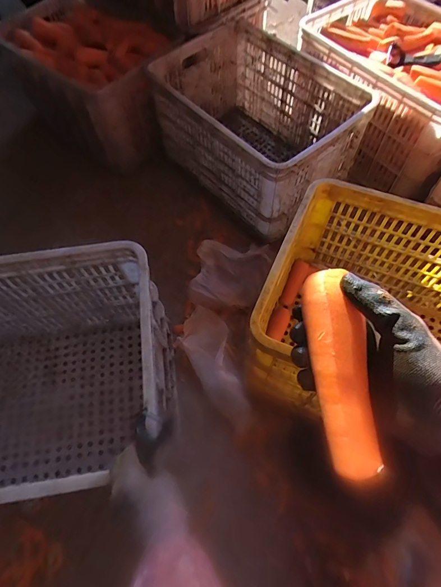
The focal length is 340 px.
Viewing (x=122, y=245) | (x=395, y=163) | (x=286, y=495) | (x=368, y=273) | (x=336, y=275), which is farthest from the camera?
(x=395, y=163)

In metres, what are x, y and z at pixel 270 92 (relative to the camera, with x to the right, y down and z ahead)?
(0.150, -0.602, 1.011)

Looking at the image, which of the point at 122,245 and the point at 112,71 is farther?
the point at 112,71

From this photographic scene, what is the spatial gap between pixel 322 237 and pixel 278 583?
0.625 meters

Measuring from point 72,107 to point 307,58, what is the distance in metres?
0.631

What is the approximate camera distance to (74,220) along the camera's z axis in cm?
106.1

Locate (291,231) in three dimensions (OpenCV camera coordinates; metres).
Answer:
(0.119, -0.105, 0.565)

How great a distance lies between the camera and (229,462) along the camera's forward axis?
65.1cm

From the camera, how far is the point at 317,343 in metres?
0.252

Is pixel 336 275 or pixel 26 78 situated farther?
pixel 26 78

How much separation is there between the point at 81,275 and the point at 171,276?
275mm

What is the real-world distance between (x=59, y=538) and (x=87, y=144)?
959 millimetres

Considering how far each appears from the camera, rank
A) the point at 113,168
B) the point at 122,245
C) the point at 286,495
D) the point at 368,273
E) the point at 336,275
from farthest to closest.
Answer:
1. the point at 113,168
2. the point at 368,273
3. the point at 286,495
4. the point at 122,245
5. the point at 336,275

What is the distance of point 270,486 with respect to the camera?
0.629 metres

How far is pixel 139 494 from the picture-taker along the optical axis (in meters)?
0.346

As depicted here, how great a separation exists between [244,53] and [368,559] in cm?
123.9

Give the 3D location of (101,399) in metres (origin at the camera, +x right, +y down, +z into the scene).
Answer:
(-0.248, 0.220, 0.703)

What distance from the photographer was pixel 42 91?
946 millimetres

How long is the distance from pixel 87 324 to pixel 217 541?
0.500m

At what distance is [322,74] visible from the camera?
850 mm

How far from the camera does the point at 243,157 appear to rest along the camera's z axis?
0.745 meters

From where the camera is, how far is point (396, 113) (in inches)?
32.11

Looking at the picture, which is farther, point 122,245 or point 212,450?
point 212,450
